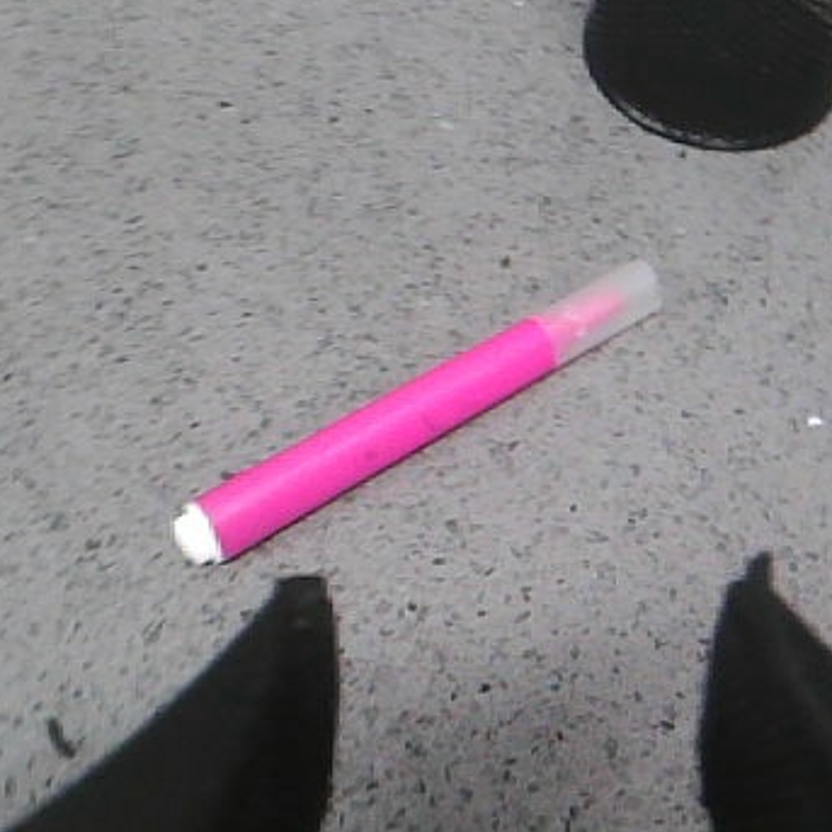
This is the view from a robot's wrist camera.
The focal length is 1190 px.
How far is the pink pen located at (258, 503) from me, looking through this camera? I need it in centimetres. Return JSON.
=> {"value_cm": 26.5}
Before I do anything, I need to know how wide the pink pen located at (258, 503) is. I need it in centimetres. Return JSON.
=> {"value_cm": 1.5}
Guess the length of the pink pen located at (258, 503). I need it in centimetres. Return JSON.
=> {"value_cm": 13.6}
